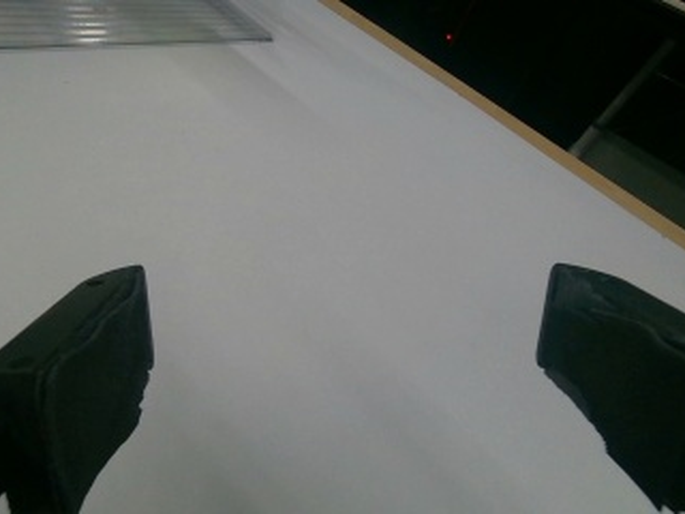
From the viewpoint of this shot, is point x=480, y=39 under 90 centimetres away? Answer in JSON.

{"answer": false}

Say the depth of point x=433, y=363. Give it in cm. Answer in JSON.

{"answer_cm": 19.8}

Depth estimate for point x=61, y=350, please. Give it in cm. Answer in JSON.

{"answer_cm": 5.9}

What's the distance to point x=433, y=245 from the camera position, in cm? Answer in JSON.

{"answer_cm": 25.7}

Give me the range from the camera to point x=412, y=91. Give it in cm. Answer in JSON.

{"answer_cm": 39.9}

Camera-to-point x=384, y=183 range, in cm? Answer in JSON.

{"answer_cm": 28.3}

I'd like the distance from the camera to point x=493, y=178. Give it in cm. Answer in JSON.

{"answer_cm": 33.6}

